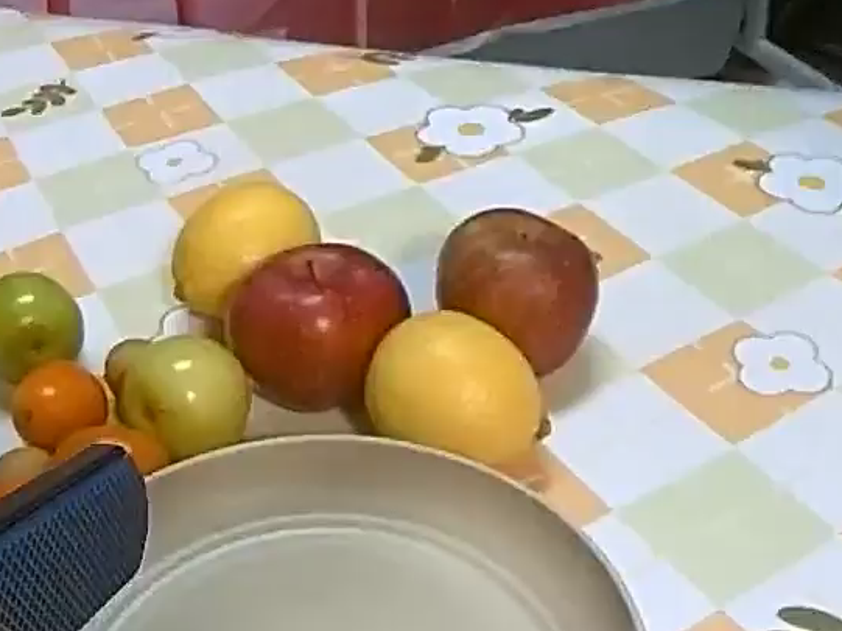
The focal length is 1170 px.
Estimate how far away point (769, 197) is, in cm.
56.2
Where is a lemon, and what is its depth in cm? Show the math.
Location: (450, 385)
Edges: (372, 359), (543, 408)
Span in the image = sqrt((543 - 372)**2 + (408 - 359)**2) = 178 px
Physical span ~ 6.0 cm
Depth = focal length * physical span / span in the image = 1170 * 6.0 / 178 = 39.4 cm
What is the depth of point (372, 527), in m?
0.37
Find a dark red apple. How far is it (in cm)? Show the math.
Location: (511, 267)
Edges: (452, 232), (589, 327)
Span in the image = sqrt((589 - 452)**2 + (327 - 232)**2) = 167 px
Physical span ~ 6.2 cm
Depth = focal length * physical span / span in the image = 1170 * 6.2 / 167 = 43.4 cm
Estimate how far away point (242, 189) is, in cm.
46.9
